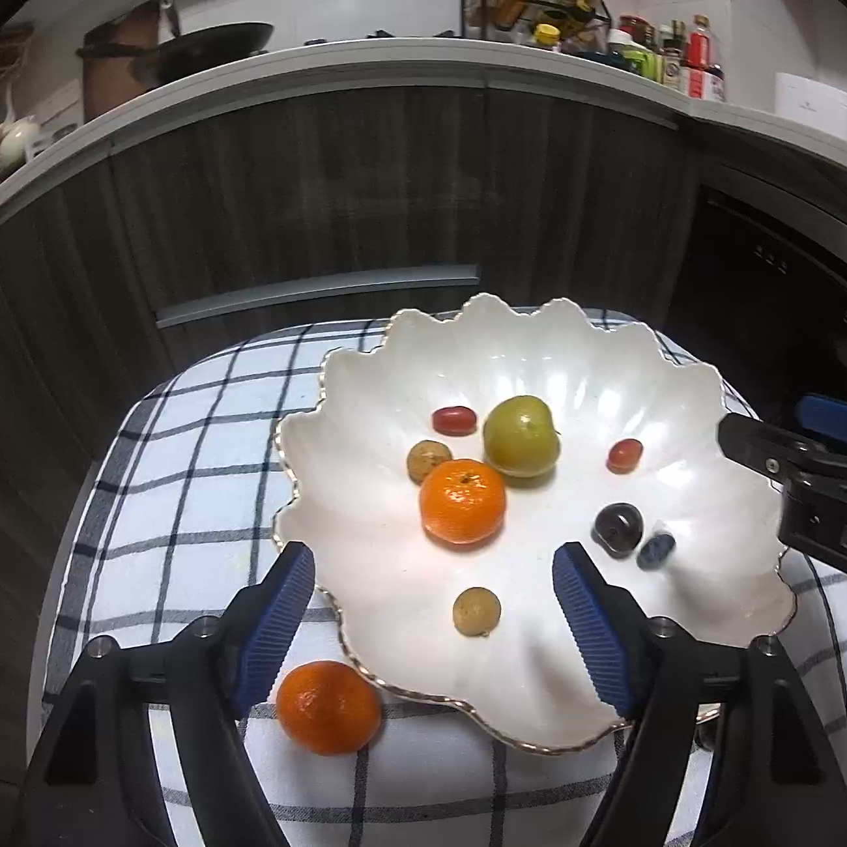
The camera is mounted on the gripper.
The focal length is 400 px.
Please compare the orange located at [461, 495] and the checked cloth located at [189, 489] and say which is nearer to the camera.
the orange
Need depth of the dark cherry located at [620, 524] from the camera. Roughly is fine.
roughly 19 centimeters
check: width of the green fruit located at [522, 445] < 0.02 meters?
no
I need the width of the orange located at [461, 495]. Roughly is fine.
roughly 4 centimeters
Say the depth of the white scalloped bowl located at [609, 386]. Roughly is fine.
roughly 28 centimeters
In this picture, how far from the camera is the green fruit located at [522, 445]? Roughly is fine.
roughly 22 centimeters
